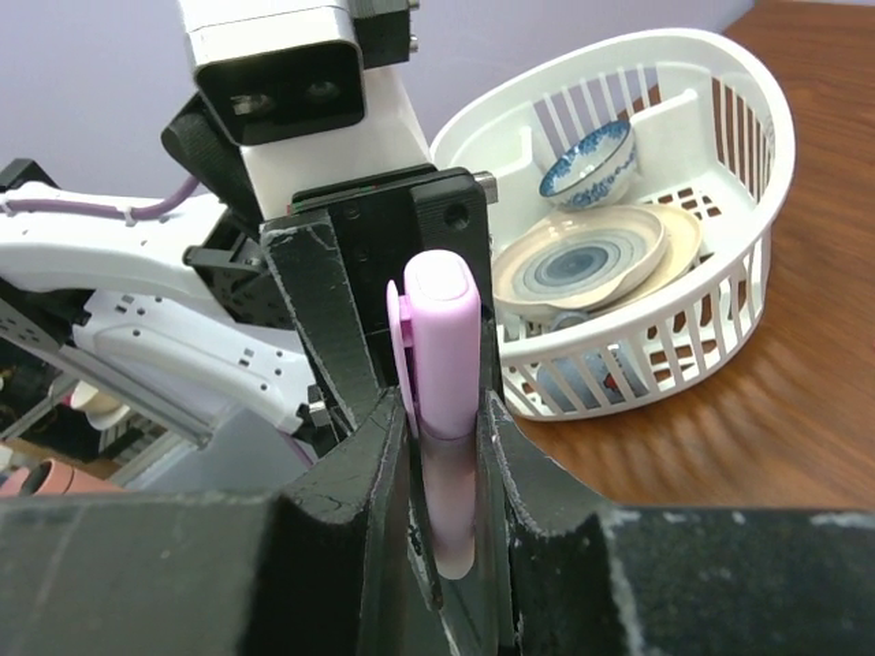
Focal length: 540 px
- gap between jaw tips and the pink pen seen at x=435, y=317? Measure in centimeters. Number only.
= 5.1
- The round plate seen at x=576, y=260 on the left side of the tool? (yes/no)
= no
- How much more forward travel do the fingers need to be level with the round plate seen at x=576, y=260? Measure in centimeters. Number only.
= 33.9
